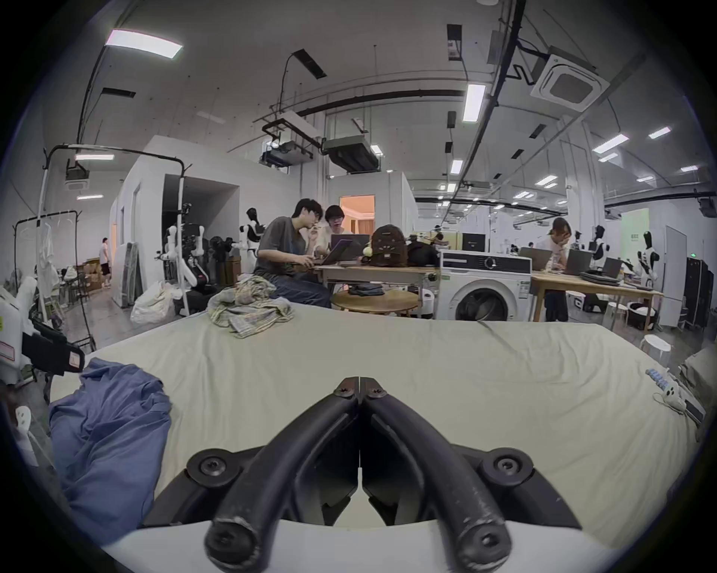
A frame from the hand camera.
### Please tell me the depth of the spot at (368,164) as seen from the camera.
5.26m

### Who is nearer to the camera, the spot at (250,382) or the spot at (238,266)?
the spot at (250,382)

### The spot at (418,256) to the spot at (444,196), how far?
7.37m

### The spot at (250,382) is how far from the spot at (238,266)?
4.59m

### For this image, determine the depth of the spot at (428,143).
6.32m

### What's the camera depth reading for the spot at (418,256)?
1.30m

